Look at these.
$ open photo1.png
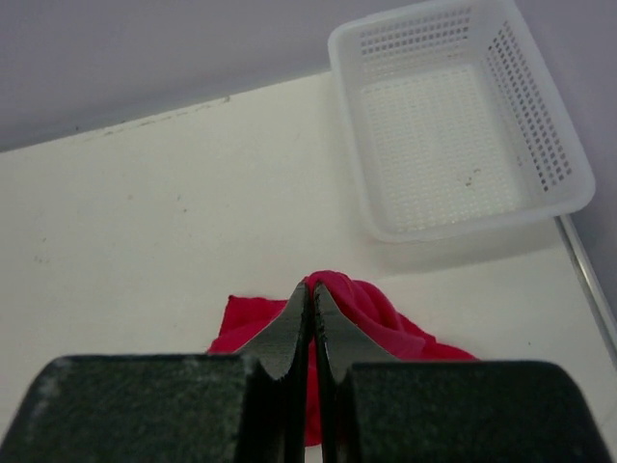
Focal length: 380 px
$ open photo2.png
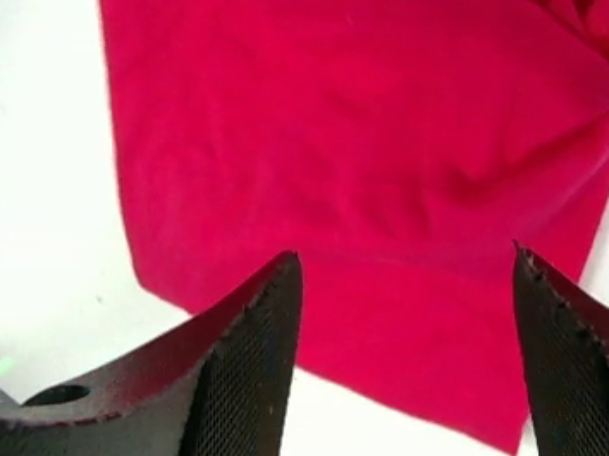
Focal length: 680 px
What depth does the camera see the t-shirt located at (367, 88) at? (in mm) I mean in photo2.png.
about 243 mm
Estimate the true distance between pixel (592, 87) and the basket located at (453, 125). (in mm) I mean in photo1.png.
about 176 mm
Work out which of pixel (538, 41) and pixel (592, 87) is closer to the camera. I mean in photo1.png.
pixel (592, 87)
